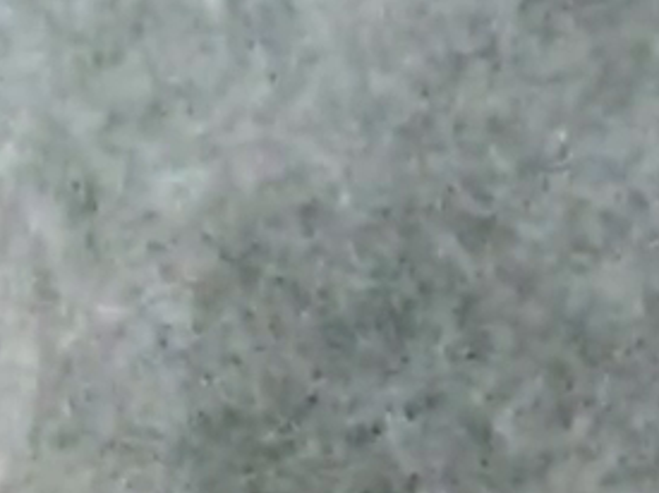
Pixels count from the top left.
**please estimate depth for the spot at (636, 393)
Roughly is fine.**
Approximately 13 centimetres.

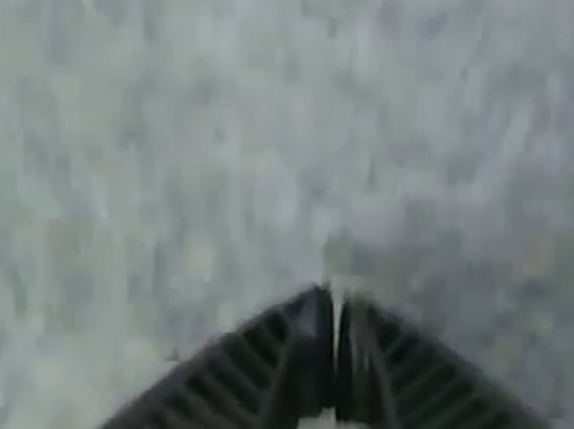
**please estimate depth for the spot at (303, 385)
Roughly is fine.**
Approximately 12 centimetres.

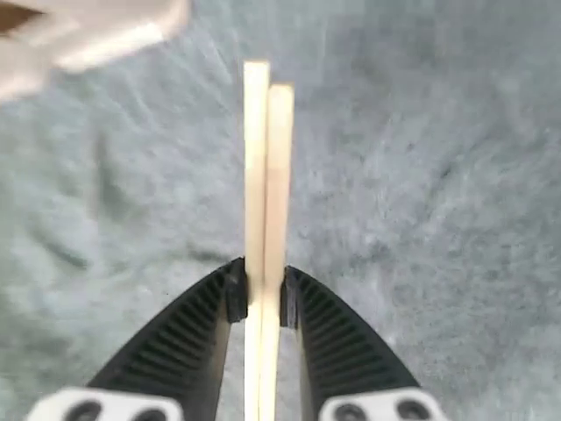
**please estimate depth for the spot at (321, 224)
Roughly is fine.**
Approximately 21 centimetres.

